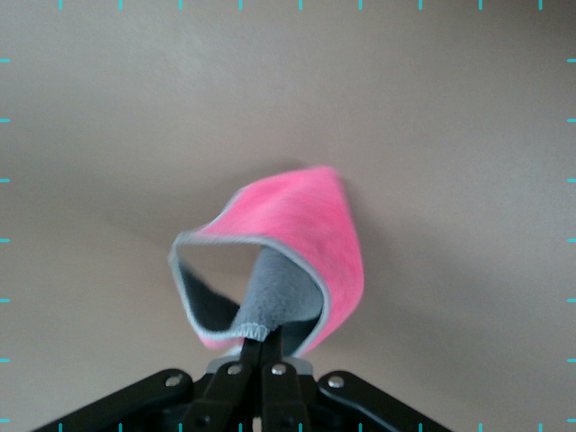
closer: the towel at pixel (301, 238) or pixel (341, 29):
The towel at pixel (301, 238).
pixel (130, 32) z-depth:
306 mm.
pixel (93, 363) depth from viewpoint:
373 mm.
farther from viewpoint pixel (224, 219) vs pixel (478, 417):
Pixel (478, 417).
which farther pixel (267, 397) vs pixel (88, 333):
Pixel (88, 333).
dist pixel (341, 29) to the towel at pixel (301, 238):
198 mm.
